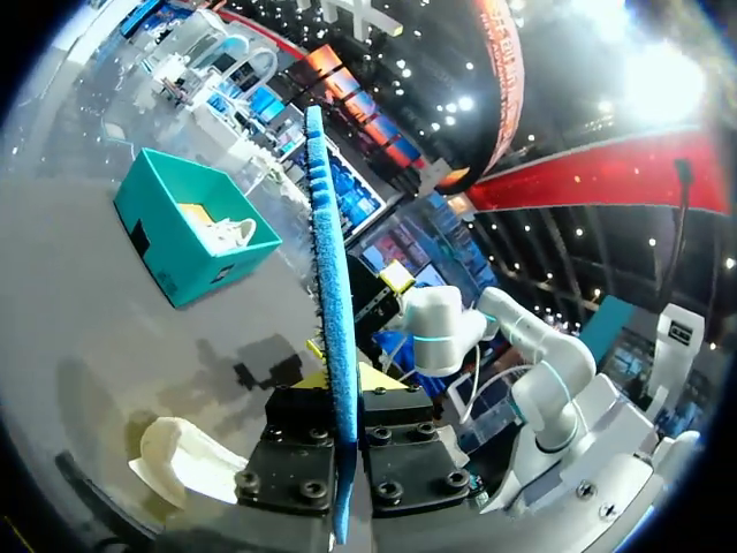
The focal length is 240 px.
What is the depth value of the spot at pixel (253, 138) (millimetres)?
5117 millimetres.

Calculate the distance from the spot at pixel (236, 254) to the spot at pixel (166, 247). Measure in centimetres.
13.7 centimetres.

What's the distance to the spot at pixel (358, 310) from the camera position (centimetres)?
29.5 centimetres.

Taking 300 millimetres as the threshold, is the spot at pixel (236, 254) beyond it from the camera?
Yes.

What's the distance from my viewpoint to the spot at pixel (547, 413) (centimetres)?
31.1 centimetres.

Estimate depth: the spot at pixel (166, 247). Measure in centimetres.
31.6 centimetres.

